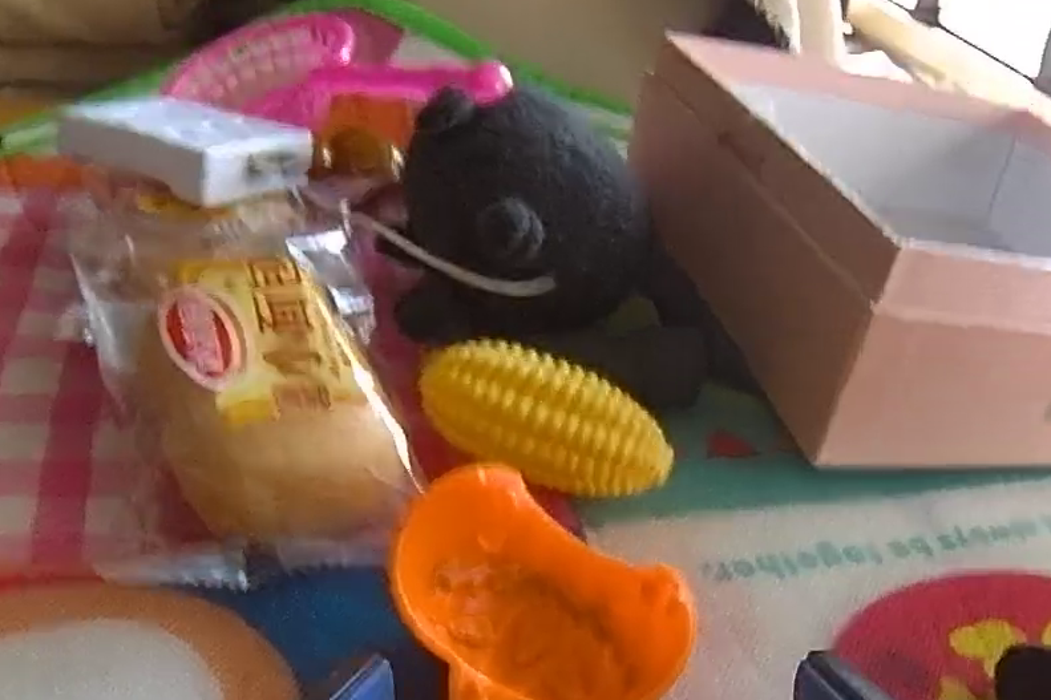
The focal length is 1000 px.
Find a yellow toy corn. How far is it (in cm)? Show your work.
Pixel: (514, 407)
Endpoints: (423, 368), (669, 472)
Apparent size = √((669 - 423)² + (472 - 368)²) = 267 px
True size ≈ 6.6 cm
Distance from the camera = focal length × true size / apparent size = 1000 × 6.6 / 267 = 24.7 cm
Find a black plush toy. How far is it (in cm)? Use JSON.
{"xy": [529, 221], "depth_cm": 26.0}
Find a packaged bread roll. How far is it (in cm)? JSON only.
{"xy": [278, 436], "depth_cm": 20.2}
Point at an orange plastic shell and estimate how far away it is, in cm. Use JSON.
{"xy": [544, 628], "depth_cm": 19.6}
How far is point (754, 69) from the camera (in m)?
0.39
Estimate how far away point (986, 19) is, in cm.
283.4
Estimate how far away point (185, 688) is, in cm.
18.5
